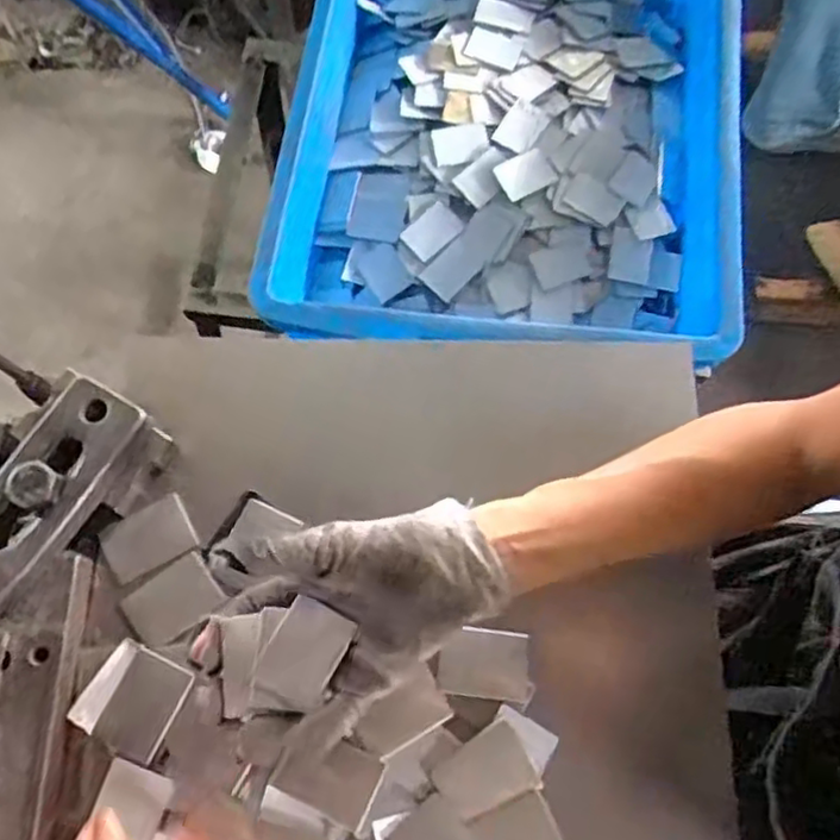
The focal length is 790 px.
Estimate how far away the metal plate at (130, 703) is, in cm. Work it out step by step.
Edge pixels: (158, 653), (108, 751)
Actual size ≈ 5.7 cm
Size in pixels = sqrt((158 - 108)^2 + (751 - 653)^2) = 110 px
Depth = focal length * actual size / size in pixels = 790 * 5.7 / 110 = 40.9 cm
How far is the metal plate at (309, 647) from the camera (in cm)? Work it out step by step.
Edge pixels: (300, 595), (300, 714)
Actual size ≈ 5.9 cm
Size in pixels = 714 - 595 = 119 px
Depth = focal length * actual size / size in pixels = 790 * 5.9 / 119 = 39.2 cm
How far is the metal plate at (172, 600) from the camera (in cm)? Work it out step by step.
Edge pixels: (132, 630), (212, 576)
Actual size ≈ 5.4 cm
Size in pixels = sqrt((212 - 132)^2 + (630 - 576)^2) = 97 px
Depth = focal length * actual size / size in pixels = 790 * 5.4 / 97 = 44.0 cm
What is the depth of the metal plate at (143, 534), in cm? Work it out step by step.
Edge pixels: (105, 565), (190, 517)
Actual size ≈ 5.5 cm
Size in pixels = sqrt((190 - 105)^2 + (565 - 517)^2) = 98 px
Depth = focal length * actual size / size in pixels = 790 * 5.5 / 98 = 44.3 cm
